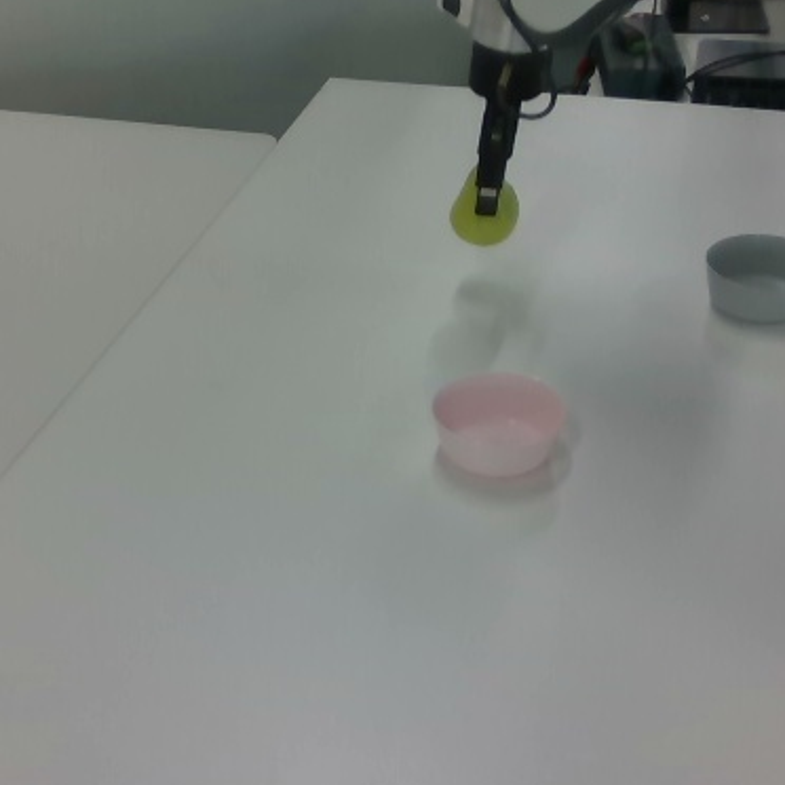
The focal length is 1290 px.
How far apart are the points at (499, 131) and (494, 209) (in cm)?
9.8
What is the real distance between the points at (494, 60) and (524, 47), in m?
0.032
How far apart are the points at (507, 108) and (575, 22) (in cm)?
19.6
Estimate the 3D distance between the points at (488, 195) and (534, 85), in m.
0.119
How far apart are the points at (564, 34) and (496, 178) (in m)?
0.221
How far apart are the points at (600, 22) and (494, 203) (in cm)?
28.7
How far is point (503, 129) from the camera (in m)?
1.254
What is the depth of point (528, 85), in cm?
123.1
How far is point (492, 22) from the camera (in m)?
1.192
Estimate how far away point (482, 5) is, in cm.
119.4
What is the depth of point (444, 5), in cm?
126.2
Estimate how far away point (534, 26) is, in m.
1.070
